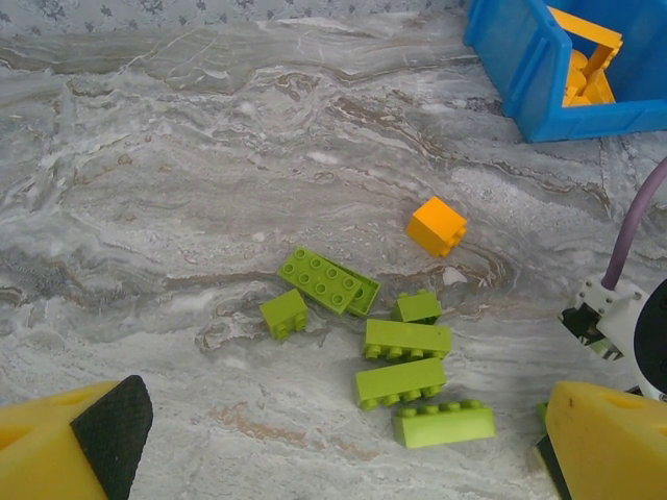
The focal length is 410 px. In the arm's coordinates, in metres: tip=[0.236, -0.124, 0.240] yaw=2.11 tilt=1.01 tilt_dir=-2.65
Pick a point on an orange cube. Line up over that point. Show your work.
Orange cube: at (436, 226)
Where the gripper would land: (319, 471)
Offset right in the image: about 0.095 m
Offset up in the image: about 0.188 m
Image right, in the arm's axes = (cos(yaw), sin(yaw)) = (cos(2.11), sin(2.11)) = (-0.513, 0.858)
Image up, in the arm's axes = (-sin(yaw), cos(yaw)) = (-0.858, -0.513)
Move = offset right * image right + offset up * image up = 0.095 * (-0.513, 0.858) + 0.188 * (-0.858, -0.513) = (-0.210, -0.015) m
Target = tip + move = (0.236, -0.124) + (-0.210, -0.015) = (0.026, -0.139) m
Distance to move = sqrt((-0.210)^2 + (-0.015)^2) = 0.211 m
Lined up already (within 0.02 m)? 0.211 >= 0.02, so no
